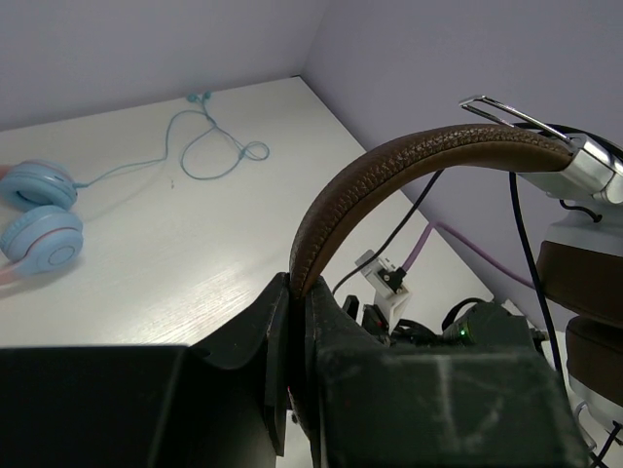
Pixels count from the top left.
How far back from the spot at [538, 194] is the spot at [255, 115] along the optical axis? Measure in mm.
roughly 136 mm

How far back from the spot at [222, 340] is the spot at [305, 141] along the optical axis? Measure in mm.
roughly 750 mm

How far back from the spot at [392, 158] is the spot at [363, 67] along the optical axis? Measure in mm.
roughly 722 mm

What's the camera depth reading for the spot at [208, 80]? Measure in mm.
roughly 785 mm

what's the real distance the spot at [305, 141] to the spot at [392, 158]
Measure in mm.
roughly 746 mm

